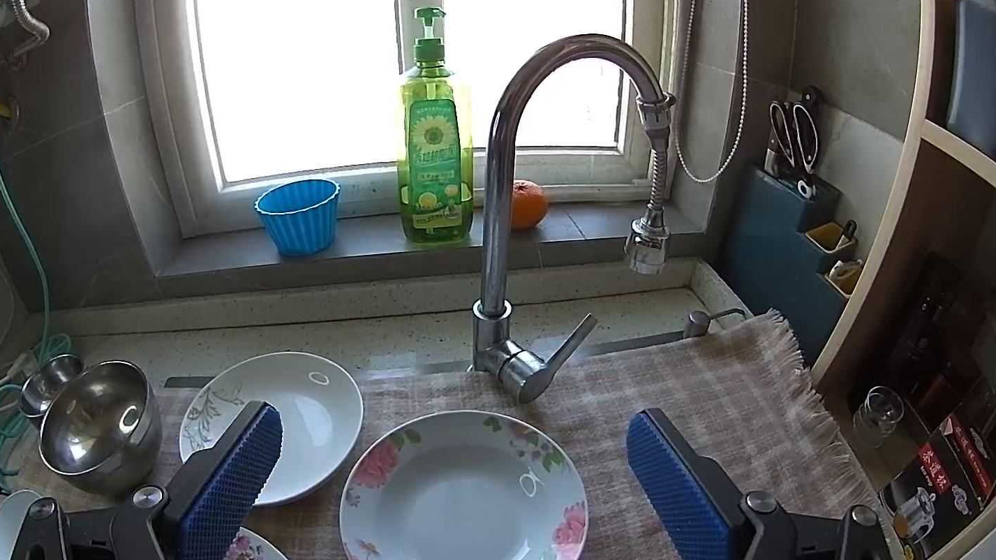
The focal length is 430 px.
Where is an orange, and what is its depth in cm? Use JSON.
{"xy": [528, 204], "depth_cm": 53.4}
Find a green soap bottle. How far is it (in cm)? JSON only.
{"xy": [436, 152], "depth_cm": 46.9}
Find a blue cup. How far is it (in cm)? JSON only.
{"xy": [300, 214], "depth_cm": 48.4}
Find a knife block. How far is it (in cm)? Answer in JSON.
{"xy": [791, 235], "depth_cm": 40.8}
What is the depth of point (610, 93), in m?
0.618
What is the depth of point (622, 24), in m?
0.540
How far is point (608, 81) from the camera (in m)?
0.607
